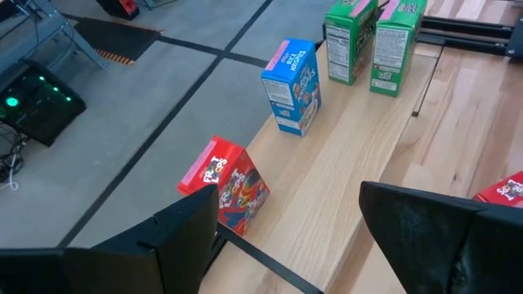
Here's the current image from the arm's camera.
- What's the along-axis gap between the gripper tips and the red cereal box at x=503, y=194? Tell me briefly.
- Around 190 millimeters to go.
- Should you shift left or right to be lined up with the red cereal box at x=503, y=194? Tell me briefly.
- Right.
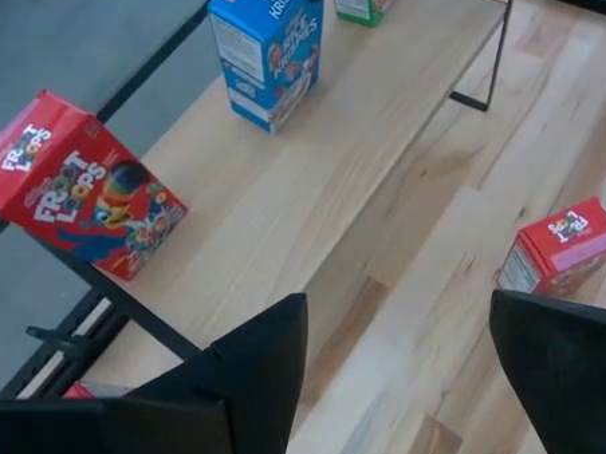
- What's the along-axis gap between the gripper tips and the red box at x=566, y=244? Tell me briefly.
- Around 214 millimeters to go.
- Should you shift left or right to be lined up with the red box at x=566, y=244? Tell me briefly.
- Right.
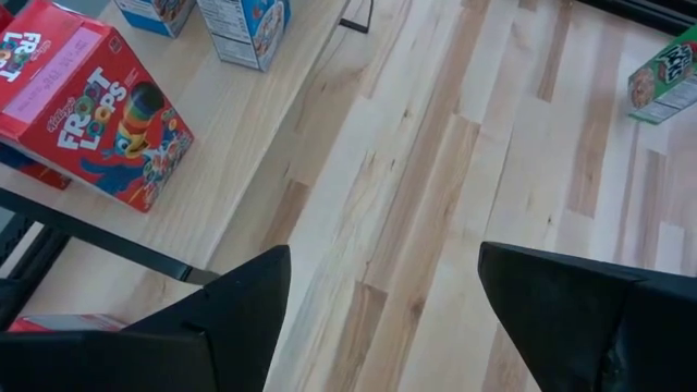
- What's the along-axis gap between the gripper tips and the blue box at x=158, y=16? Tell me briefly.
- Around 230 millimeters to go.
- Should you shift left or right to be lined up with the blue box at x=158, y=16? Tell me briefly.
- Left.
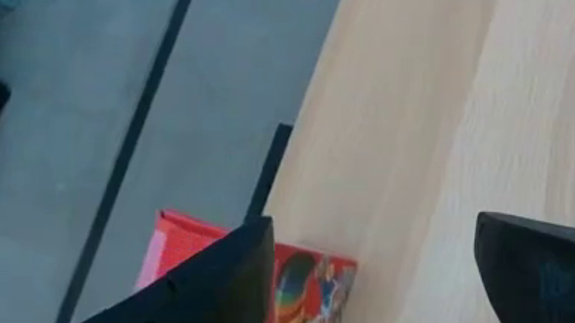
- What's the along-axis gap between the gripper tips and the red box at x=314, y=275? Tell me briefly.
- Around 107 millimeters to go.
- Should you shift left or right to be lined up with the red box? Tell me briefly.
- Left.
